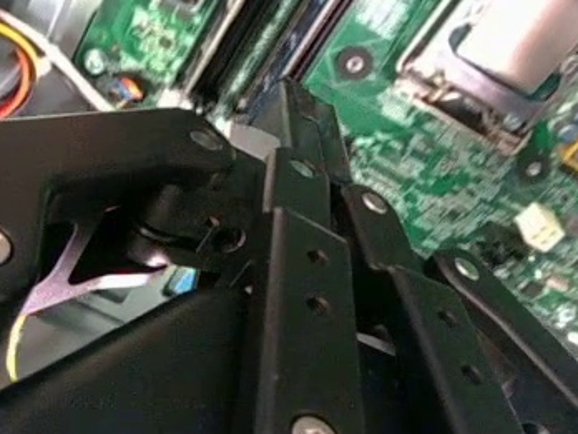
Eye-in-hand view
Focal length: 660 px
pixel column 185, row 351 vs pixel column 429, row 183 closest:
Pixel column 185, row 351
pixel column 203, row 316 → pixel column 429, row 183 length:
6.6 inches
pixel column 185, row 351 → pixel column 153, row 44 length:
6.0 inches
camera proximity pixel column 153, row 44 vs pixel column 565, row 416:
Pixel column 565, row 416
pixel column 100, row 77 camera depth:
8.4 inches
pixel column 100, row 77 to pixel column 417, row 2 straight line:
4.1 inches
pixel column 203, row 316 depth:
3.4 inches
depth reading for pixel column 417, row 2:
7.9 inches
